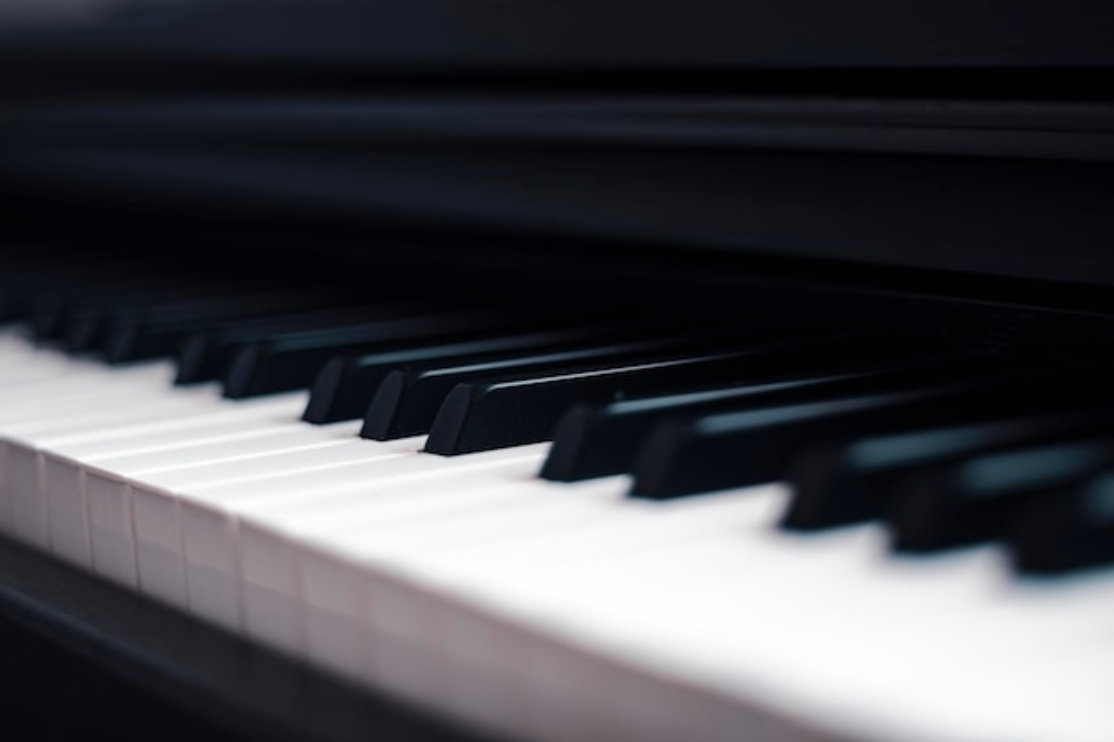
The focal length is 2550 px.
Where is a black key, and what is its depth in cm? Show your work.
Position in the image: (828, 419)
Edges: (636, 468), (1095, 379)
Apparent size = √((1095 - 636)² + (468 - 379)²) = 468 px
Actual size ≈ 7.5 cm
Distance from the camera = focal length · actual size / apparent size = 2550 · 7.5 / 468 = 40.9 cm
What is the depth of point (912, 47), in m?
0.455
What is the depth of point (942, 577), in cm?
34.9
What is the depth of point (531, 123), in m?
0.559
